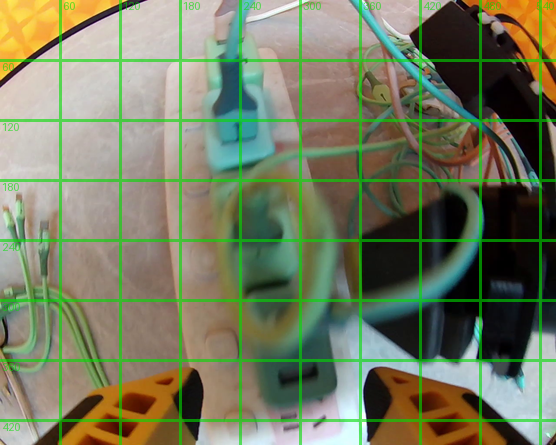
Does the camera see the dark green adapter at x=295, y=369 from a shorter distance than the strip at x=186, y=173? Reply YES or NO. YES
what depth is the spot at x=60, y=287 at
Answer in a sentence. It's about 6.1 inches away.
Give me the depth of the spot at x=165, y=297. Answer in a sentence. It's roughly 6.3 inches from the lens.
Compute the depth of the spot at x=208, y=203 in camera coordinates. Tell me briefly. Close to 5.6 inches.
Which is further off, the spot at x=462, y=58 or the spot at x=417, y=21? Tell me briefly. Looks like the spot at x=417, y=21.
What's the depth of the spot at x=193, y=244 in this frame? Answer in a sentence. It's roughly 5.4 inches from the lens.
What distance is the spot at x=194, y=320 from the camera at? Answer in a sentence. Its depth is about 5.1 inches.
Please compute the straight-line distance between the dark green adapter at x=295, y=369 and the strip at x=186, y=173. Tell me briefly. Roughly 4.3 inches.
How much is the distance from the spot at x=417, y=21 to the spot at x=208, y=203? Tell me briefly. Close to 13.5 inches.
